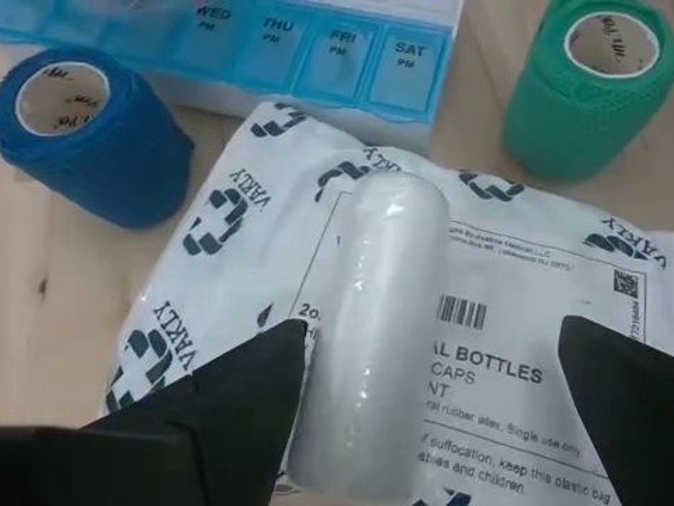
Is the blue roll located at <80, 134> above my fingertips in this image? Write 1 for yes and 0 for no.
1.

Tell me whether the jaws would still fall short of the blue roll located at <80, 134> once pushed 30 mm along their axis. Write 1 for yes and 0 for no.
1

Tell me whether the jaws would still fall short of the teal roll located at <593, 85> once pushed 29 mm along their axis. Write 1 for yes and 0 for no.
1

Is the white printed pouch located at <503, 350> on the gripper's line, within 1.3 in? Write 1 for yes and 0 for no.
1

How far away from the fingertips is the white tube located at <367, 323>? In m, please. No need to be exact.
0.02 m from the fingertips.

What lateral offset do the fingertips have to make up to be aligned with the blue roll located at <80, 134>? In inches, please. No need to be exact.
Approximately 4 in to the left.

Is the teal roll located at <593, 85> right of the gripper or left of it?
Right, judging by the image.

